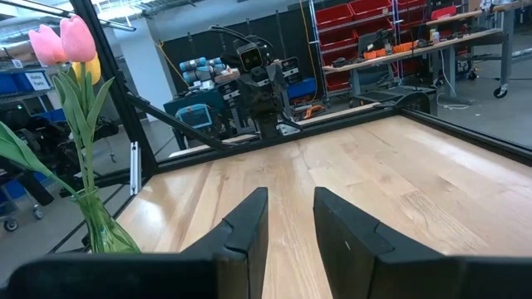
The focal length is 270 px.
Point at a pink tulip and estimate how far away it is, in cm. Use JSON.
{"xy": [76, 37], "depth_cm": 30.8}
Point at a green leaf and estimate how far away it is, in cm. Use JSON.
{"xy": [102, 94], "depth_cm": 34.6}
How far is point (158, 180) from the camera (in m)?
0.732
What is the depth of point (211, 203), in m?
0.533
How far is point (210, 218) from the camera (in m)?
0.482
